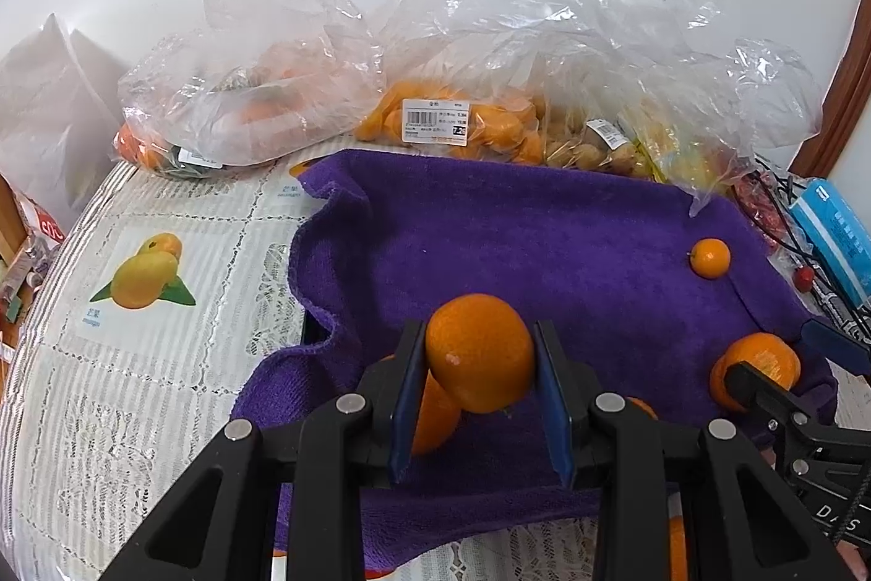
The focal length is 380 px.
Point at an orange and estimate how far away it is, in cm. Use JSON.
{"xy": [479, 346], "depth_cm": 9.9}
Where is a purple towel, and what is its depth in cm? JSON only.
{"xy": [589, 253], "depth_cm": 25.9}
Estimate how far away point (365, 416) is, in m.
0.073
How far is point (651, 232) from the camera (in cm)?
28.9
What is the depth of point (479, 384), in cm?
9.8
